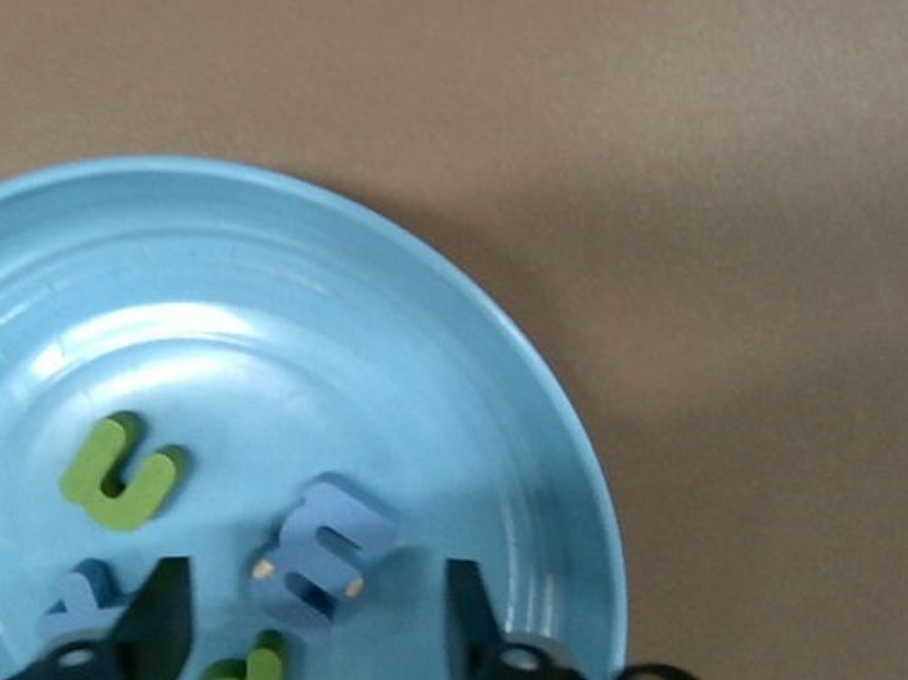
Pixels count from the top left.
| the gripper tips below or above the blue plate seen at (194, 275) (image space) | below |
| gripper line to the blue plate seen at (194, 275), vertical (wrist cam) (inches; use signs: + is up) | +3.2 |
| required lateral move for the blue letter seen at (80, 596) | left |
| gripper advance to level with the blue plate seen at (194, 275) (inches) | 0.2 |
